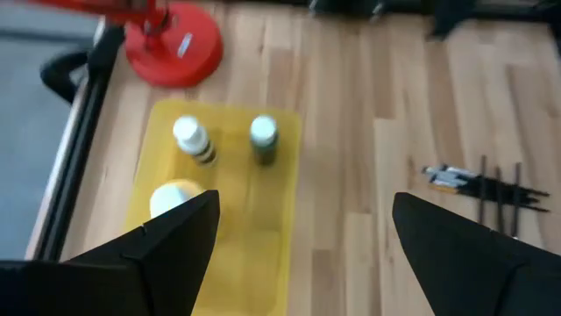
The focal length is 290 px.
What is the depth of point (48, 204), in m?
0.356
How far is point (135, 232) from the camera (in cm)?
7.0
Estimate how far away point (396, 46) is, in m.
0.470
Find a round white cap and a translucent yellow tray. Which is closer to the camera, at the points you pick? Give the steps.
Round white cap: pixel (170, 197), depth ≈ 21.8 cm
Translucent yellow tray: pixel (244, 289), depth ≈ 35.1 cm
Compare the depths: 21.8 < 35.1
Closer to the camera: round white cap
